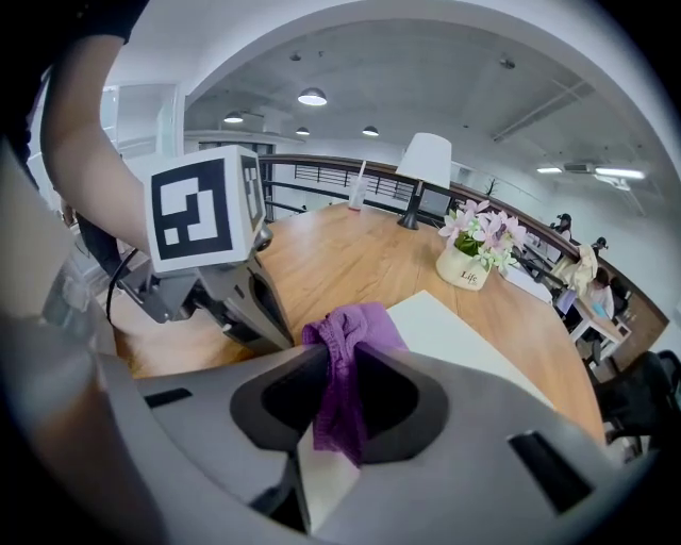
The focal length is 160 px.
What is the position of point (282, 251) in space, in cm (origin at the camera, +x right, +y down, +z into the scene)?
(-13.6, -3.6, 35.1)

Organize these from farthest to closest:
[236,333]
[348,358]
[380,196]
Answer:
[380,196]
[236,333]
[348,358]

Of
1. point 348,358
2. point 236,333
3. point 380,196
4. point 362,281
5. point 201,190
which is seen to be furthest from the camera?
point 380,196

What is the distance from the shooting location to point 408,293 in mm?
291

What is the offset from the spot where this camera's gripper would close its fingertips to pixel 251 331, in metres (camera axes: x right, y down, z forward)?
(-0.071, 0.002, 0.016)

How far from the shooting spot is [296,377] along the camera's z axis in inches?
2.80

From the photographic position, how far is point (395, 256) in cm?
40.9

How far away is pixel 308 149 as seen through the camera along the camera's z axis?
5123mm

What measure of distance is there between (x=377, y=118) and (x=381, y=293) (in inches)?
224.09

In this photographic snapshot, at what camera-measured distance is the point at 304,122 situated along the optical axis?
14.345ft

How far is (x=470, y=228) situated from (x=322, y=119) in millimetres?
6193

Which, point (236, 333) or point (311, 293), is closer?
point (236, 333)

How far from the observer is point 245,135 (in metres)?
3.627

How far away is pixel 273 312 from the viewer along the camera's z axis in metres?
0.172

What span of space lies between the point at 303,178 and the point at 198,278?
698.0 centimetres

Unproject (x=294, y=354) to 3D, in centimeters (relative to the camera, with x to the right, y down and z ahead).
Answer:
(-2.8, 5.1, 8.6)

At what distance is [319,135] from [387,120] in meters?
2.382

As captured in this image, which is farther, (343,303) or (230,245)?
(343,303)

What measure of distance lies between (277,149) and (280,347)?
23.682 ft

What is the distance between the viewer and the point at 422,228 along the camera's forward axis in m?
0.670

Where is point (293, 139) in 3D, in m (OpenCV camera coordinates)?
(-1.819, -4.689, 4.872)

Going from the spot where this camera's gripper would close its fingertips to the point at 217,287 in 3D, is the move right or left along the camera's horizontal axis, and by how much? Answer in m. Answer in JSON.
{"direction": "left", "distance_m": 0.077}

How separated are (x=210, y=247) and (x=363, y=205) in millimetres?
838

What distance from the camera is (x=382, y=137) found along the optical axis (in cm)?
417.3

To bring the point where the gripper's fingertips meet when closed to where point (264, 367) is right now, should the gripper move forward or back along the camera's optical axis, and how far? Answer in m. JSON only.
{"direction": "back", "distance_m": 0.039}

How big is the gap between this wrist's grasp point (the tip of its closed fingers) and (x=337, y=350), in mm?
7

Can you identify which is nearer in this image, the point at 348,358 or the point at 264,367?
the point at 264,367
